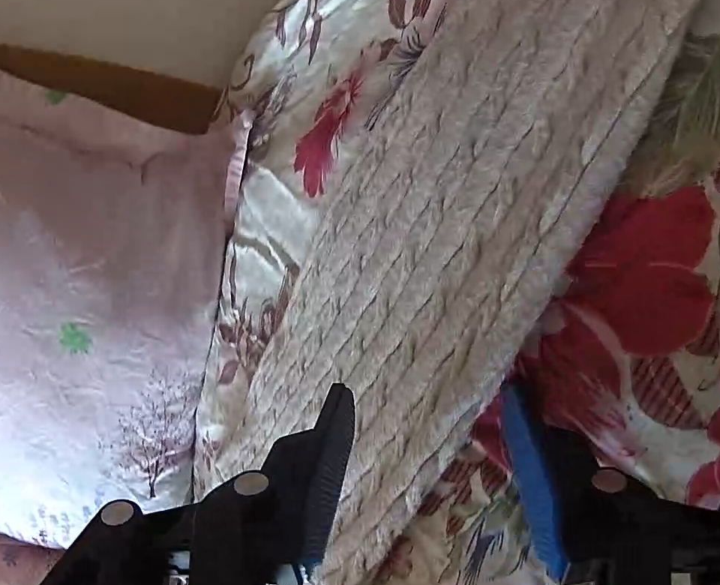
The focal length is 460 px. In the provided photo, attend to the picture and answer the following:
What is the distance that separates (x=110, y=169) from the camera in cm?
28.9

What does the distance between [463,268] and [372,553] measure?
0.375ft

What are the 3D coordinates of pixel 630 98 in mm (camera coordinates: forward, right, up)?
(90, 64, 47)

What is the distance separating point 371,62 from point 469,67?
0.282 ft

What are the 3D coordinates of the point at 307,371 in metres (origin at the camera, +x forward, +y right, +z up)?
(0.205, -0.024, -0.035)

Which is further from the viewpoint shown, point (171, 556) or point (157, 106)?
point (157, 106)

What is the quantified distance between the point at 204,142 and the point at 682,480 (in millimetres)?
389

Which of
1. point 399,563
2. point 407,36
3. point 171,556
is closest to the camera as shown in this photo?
point 171,556

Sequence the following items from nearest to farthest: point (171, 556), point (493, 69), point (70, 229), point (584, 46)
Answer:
point (171, 556), point (584, 46), point (493, 69), point (70, 229)

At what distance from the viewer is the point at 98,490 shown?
1.057ft

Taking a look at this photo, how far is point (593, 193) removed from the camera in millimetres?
99

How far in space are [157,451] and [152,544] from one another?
32.0 cm

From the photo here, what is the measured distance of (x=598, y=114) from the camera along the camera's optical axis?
0.319 feet

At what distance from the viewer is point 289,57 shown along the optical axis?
0.307 m

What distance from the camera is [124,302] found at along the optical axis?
11.32 inches

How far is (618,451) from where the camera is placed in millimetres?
91

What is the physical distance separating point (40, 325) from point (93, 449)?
110mm

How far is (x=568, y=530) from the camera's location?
0.212ft

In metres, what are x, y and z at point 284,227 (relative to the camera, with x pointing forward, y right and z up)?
(0.248, -0.042, 0.035)

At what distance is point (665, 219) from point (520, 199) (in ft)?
0.133

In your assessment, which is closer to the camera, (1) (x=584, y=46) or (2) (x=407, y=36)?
(1) (x=584, y=46)

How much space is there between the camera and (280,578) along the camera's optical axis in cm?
6.8

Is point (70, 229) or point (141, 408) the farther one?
point (141, 408)
